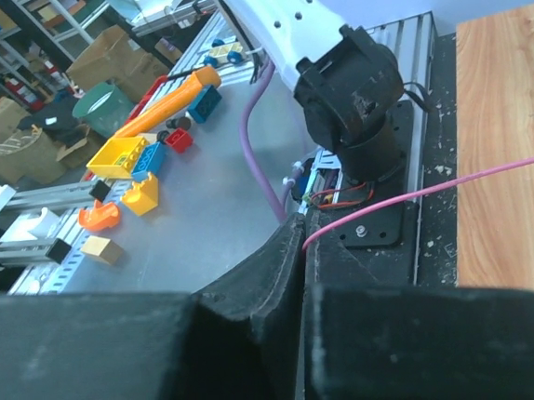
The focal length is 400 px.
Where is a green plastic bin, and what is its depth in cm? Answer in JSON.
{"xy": [103, 107], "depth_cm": 261.2}
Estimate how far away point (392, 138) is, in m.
0.39
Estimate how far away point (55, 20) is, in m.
3.31
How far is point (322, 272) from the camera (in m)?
0.09
